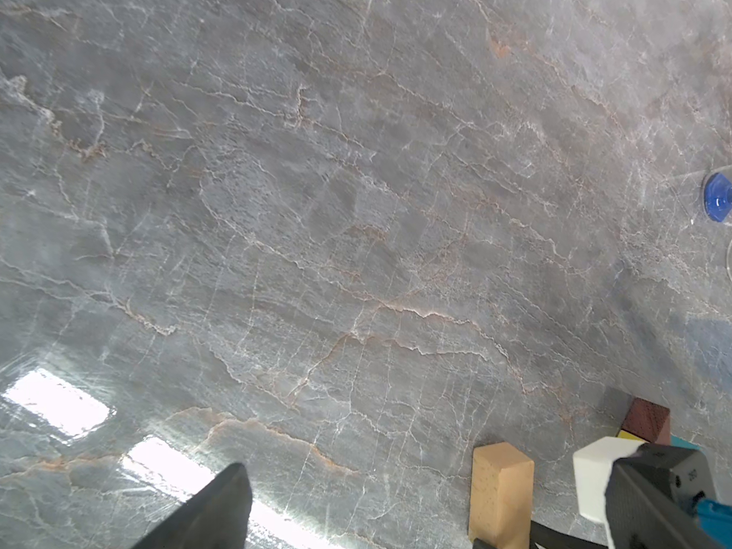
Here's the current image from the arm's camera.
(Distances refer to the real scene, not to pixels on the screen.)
What distance is there between pixel 427,330 and pixel 715,168?
Answer: A string stretched from pixel 427,330 to pixel 715,168 would measure 338 mm.
nearer the camera? pixel 79,114 or pixel 427,330
Answer: Out of pixel 79,114 and pixel 427,330, closest to the camera is pixel 79,114.
Does pixel 148,285 or pixel 715,168 sit farther from the camera?
Answer: Comparing how far pixel 148,285 and pixel 715,168 are from the camera, the farther is pixel 715,168.
